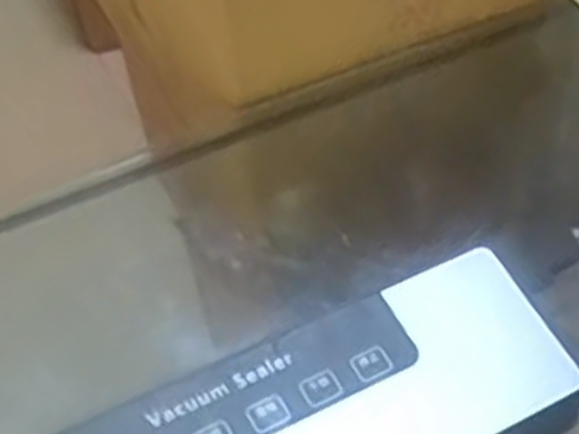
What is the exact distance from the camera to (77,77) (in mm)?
2178

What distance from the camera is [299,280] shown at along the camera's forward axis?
64.5 centimetres

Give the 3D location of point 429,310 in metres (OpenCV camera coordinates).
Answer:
(0.077, 0.052, 0.564)

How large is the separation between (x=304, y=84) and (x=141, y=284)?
204mm

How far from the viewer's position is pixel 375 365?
544mm

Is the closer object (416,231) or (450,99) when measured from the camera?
(450,99)

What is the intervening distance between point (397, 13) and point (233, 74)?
12.6 cm

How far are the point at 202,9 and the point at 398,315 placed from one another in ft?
0.91

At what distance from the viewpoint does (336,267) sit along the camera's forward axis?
64.9 centimetres

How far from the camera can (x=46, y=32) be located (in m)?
2.21

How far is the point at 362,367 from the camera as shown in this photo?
0.54m

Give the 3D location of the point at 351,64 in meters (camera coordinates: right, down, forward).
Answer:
(0.047, -0.111, 0.772)

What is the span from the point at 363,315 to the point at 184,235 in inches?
5.82

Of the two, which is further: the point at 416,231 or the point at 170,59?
the point at 416,231

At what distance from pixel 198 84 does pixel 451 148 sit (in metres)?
0.26

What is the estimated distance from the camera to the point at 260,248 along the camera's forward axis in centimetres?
66.8

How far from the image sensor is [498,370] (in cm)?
53.7

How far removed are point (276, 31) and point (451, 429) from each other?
31.4 cm

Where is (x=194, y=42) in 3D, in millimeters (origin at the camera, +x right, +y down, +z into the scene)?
(-66, -126, 793)

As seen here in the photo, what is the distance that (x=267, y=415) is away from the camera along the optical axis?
0.53m
